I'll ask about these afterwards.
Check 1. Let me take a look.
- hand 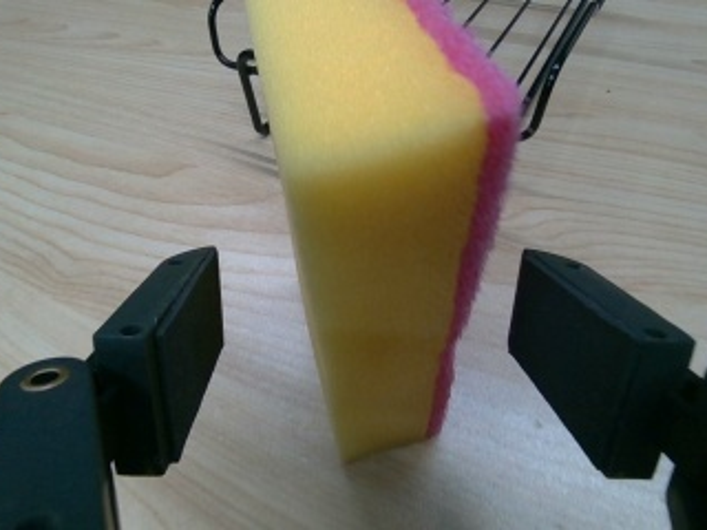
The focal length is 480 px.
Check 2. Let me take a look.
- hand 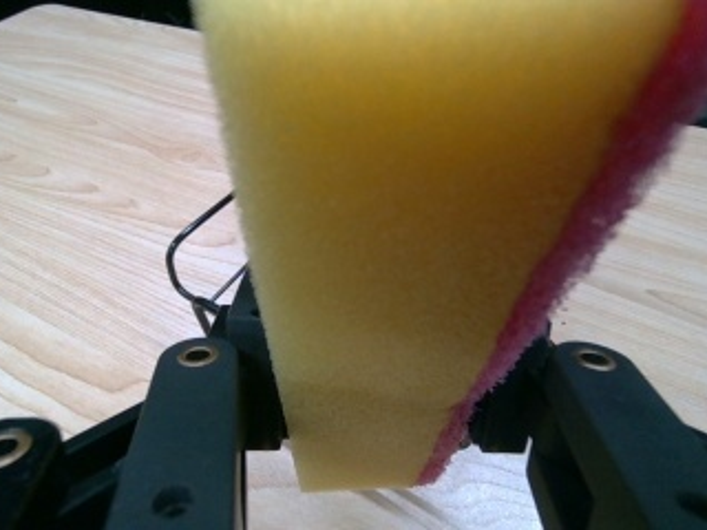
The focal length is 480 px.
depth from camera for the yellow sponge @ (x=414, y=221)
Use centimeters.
4.1cm
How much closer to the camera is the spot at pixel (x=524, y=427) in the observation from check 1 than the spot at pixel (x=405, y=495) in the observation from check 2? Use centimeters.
4.8cm
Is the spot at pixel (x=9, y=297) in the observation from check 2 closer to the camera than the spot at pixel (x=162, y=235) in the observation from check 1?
Nope
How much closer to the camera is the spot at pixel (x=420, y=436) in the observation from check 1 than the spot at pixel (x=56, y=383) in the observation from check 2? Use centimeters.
8.7cm
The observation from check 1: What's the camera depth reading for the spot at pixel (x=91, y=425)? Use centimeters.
5.5cm
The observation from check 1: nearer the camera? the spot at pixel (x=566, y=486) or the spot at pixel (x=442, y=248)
The spot at pixel (x=442, y=248)
